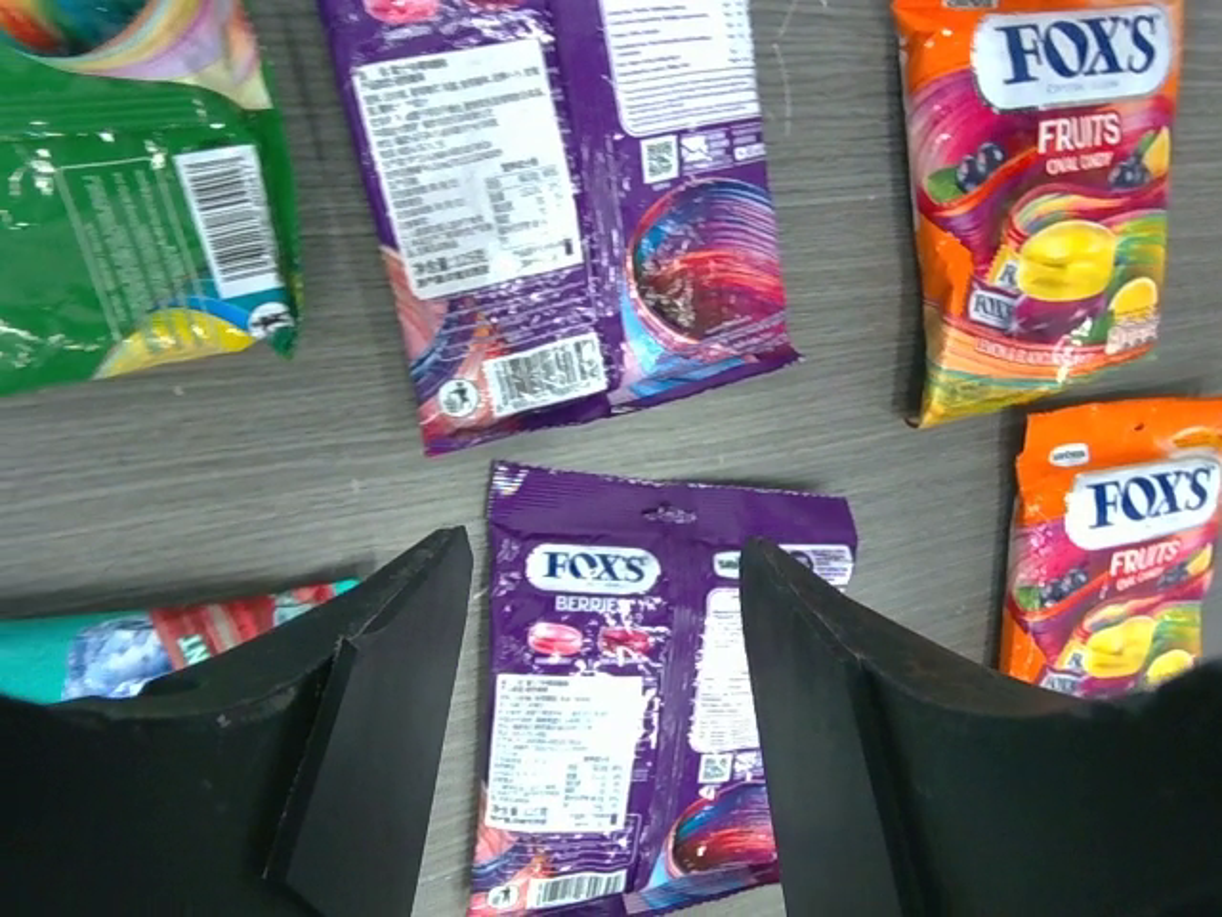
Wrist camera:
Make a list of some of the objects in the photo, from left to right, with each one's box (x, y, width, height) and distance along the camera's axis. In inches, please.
green candy bag: [0, 0, 300, 394], 7.0 in
teal candy packet: [0, 581, 357, 122], 7.6 in
purple candy bag: [319, 0, 477, 455], 8.3 in
purple candy bag: [468, 462, 389, 455], 10.4 in
orange candy bag: [894, 0, 288, 426], 10.5 in
orange candy bag: [1001, 399, 221, 298], 12.9 in

